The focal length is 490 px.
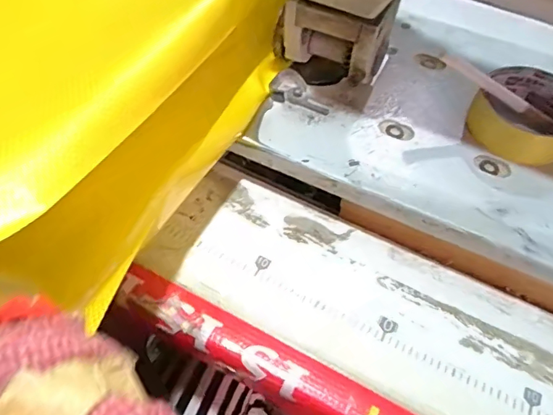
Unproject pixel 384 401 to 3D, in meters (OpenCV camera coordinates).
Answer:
(0.069, 0.124, 0.314)

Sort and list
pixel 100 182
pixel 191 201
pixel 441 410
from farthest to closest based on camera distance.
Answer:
pixel 191 201 → pixel 100 182 → pixel 441 410

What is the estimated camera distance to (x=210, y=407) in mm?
480

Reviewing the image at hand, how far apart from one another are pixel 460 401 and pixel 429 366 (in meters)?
0.027

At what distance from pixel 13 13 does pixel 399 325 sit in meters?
0.426

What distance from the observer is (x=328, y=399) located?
0.312m

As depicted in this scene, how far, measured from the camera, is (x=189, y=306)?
33.9cm

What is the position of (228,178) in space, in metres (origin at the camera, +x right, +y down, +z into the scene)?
(-0.041, -0.024, 0.411)

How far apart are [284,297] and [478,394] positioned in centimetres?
14.2

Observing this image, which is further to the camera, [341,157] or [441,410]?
[341,157]

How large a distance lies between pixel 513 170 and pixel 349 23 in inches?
6.47

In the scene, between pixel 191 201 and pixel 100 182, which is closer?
pixel 100 182

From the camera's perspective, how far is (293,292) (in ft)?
1.176

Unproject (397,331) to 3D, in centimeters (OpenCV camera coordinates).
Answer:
(8.5, 8.7, 34.6)

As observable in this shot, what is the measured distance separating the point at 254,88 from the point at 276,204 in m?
0.097

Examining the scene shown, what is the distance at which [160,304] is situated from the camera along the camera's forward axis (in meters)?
0.341

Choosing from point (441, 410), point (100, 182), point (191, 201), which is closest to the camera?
point (441, 410)

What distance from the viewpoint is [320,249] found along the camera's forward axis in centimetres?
38.2

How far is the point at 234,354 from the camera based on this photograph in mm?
324

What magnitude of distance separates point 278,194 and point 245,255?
0.219 ft

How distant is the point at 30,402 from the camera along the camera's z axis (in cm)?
16.4

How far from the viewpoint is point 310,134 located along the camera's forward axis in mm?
382

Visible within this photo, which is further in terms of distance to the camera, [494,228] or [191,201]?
[191,201]
